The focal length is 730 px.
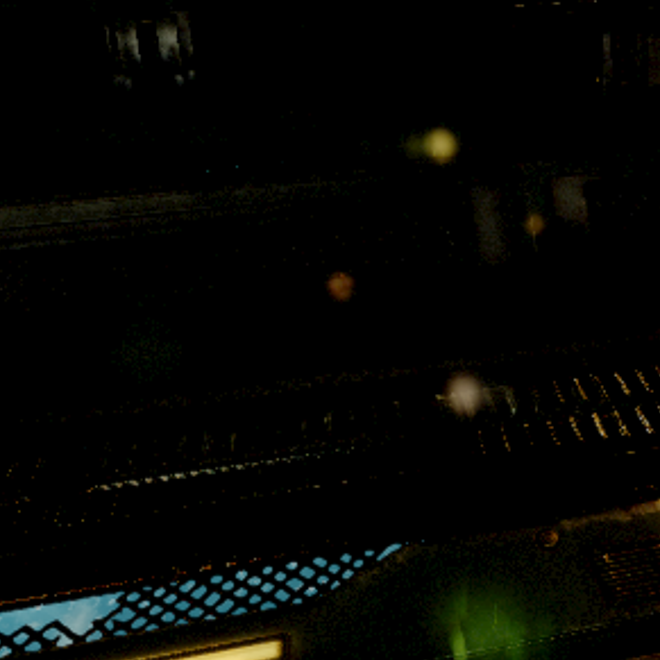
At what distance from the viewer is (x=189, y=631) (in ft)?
6.64

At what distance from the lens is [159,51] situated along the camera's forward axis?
4236 mm

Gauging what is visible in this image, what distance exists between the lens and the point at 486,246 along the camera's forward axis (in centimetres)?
311

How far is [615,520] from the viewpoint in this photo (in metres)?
2.07

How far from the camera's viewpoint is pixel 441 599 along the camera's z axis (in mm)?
1971

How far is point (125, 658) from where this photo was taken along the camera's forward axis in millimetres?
1995

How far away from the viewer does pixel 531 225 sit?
3113mm
